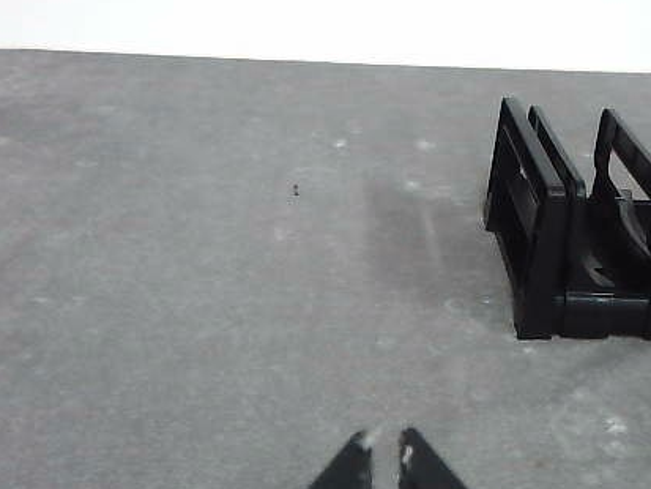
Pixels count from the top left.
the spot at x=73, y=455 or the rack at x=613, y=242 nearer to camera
spot at x=73, y=455

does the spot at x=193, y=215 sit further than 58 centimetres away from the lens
No

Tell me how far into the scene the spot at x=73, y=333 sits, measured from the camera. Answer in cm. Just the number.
33.8

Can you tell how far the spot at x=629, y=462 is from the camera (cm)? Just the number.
26.7

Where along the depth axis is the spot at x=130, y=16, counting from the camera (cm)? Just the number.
71.0

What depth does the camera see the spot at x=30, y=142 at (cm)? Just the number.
52.8

